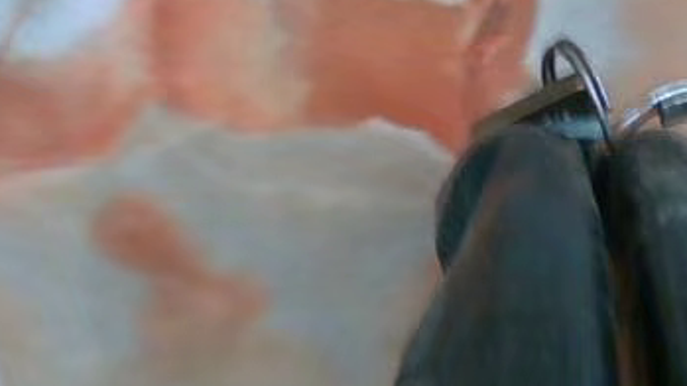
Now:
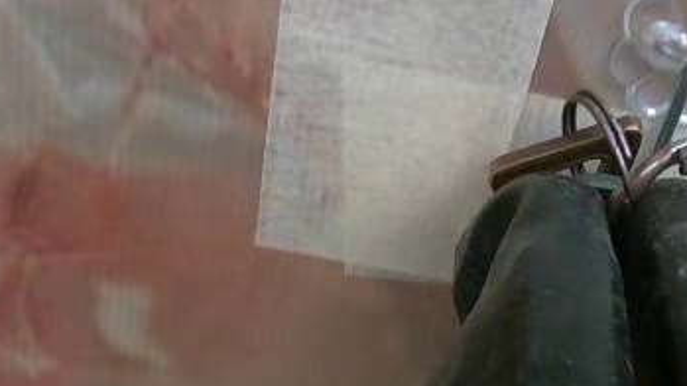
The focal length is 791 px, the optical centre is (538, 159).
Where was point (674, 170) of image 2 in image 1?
moved
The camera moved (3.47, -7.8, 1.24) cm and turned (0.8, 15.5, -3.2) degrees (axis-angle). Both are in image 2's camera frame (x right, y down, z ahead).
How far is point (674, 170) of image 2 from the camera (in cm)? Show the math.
Match in image 1: it moved, so can't triangulate
Depth: about 12.5 cm
